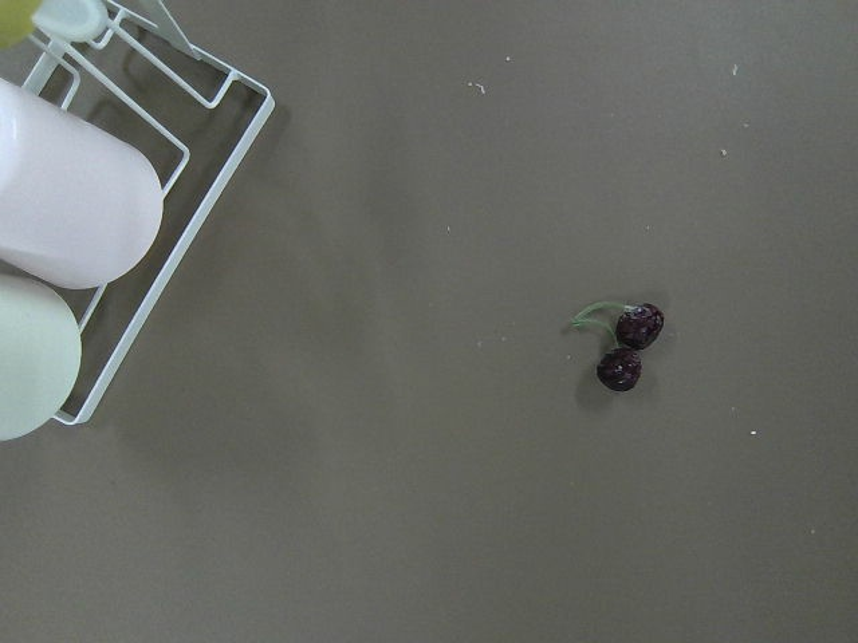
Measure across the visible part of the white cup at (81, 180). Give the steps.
Real span ~ 7.2 cm
Opposite edges: (81, 119), (81, 287)
Span in pixels = 287 - 119 = 168 px
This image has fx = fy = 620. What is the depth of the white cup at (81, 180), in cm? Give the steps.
Depth = focal length * real span / span in pixels = 620 * 7.2 / 168 = 26.6 cm
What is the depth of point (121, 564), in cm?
36.1
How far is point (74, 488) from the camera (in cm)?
36.4
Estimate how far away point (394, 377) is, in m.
0.376
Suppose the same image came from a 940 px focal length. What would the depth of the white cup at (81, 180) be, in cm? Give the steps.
Depth = focal length * real span / span in pixels = 940 * 7.2 / 168 = 40.3 cm
